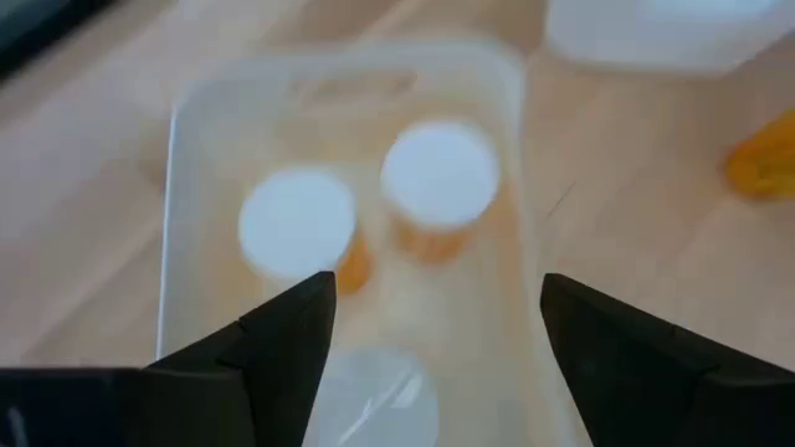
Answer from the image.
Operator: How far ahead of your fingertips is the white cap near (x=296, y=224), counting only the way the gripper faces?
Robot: 1.6 in
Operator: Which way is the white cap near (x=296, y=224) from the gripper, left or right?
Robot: left
